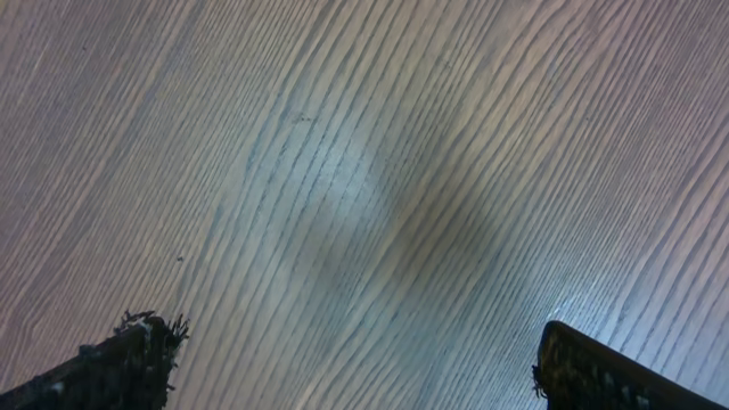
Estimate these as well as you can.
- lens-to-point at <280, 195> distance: 11 inches.
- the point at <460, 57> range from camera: 10 inches.
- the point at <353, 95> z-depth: 10 inches.
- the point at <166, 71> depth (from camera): 11 inches.
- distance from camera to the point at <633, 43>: 10 inches.
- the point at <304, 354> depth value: 11 inches.
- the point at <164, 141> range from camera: 11 inches.
